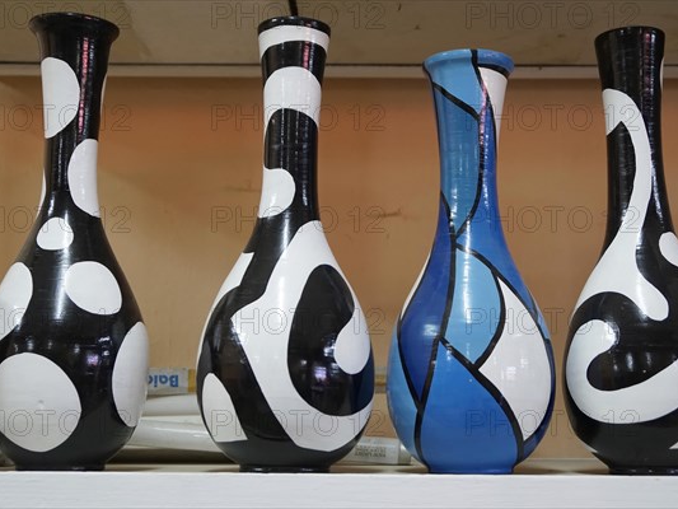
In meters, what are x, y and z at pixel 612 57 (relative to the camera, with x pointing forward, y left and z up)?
(0.70, -0.19, 0.14)

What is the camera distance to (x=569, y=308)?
0.92m

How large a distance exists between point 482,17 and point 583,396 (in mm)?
335

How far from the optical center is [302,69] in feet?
2.20

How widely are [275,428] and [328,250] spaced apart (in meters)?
0.13

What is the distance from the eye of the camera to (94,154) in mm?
687

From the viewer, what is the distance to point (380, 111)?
0.93 meters

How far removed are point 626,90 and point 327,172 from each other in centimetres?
32

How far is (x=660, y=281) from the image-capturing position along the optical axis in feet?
2.14

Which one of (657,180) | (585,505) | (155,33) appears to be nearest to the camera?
(585,505)

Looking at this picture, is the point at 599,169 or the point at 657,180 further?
the point at 599,169

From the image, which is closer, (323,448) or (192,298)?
(323,448)

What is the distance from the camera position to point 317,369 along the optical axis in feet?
2.00

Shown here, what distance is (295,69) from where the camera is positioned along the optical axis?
668 mm

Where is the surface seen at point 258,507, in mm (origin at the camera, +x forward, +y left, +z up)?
(577, 46, -144)

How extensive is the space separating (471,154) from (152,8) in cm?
29

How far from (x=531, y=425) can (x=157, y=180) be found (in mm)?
454

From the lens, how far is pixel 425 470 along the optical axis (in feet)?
2.31

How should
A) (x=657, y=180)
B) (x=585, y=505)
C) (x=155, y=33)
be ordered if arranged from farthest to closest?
(x=155, y=33) → (x=657, y=180) → (x=585, y=505)

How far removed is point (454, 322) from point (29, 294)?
27 centimetres

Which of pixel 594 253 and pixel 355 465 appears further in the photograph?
pixel 594 253

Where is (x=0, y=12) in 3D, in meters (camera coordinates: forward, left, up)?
(0.82, 0.27, 0.20)

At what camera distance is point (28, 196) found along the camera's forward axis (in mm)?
927
